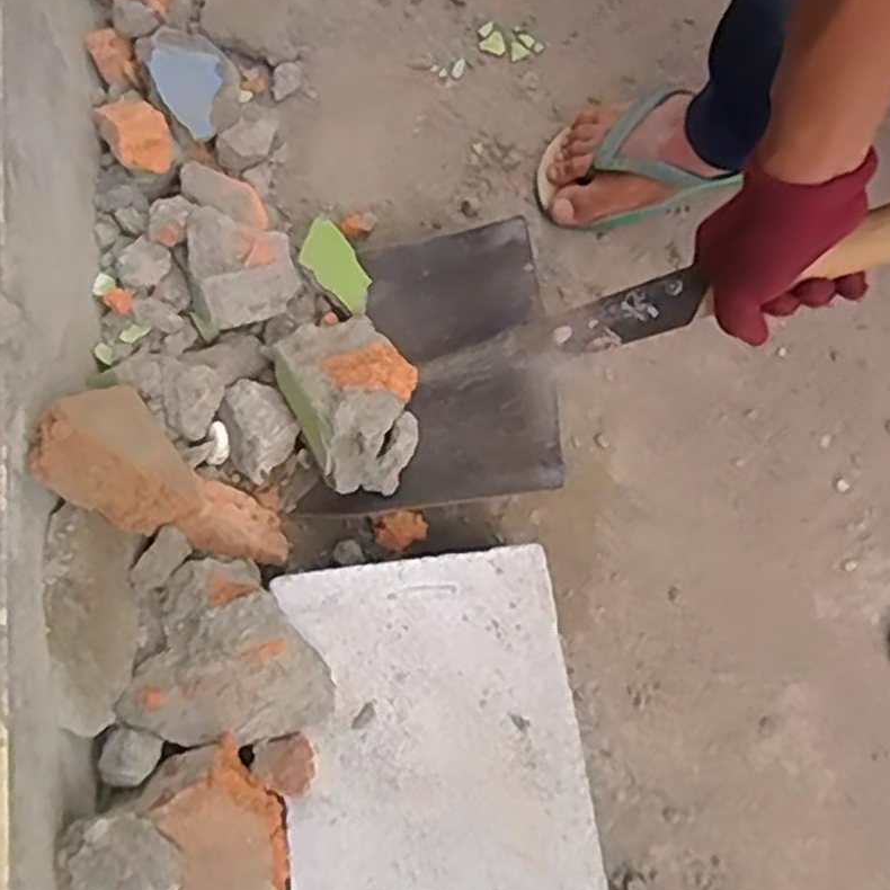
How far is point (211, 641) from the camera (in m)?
0.545
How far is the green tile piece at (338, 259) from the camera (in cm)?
72.1
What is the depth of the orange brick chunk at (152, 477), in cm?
61.2
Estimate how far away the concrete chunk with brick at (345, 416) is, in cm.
66.3
